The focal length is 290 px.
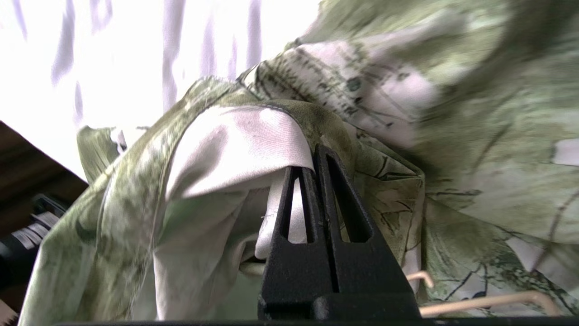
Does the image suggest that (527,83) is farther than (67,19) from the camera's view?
No

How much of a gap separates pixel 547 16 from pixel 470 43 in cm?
2.5

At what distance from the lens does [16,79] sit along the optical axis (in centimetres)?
35.9

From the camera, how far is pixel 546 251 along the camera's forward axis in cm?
14.4

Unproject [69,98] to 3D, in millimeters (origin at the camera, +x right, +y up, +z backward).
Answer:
(-244, 73, -321)

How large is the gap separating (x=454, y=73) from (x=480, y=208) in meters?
0.07

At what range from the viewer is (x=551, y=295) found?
0.493ft

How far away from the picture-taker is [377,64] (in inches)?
5.25

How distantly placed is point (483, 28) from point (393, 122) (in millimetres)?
53

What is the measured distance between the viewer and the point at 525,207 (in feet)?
0.45

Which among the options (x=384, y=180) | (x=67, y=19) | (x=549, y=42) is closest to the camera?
(x=549, y=42)

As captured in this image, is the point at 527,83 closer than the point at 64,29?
Yes

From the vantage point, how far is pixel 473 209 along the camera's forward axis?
0.15 metres

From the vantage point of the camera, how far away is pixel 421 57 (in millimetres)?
129

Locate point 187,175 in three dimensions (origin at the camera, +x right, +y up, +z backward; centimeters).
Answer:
(-4.8, -0.5, -13.7)

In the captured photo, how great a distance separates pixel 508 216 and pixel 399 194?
0.169ft

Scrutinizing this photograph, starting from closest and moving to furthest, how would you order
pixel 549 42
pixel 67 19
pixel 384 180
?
pixel 549 42
pixel 384 180
pixel 67 19

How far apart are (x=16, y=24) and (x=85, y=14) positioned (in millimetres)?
122

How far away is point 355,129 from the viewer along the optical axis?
0.15 meters

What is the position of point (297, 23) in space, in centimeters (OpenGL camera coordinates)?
(0.4, 8.0, -16.4)

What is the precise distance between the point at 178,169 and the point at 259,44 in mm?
96

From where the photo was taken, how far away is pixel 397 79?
0.444ft

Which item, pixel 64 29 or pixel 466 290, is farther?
pixel 64 29
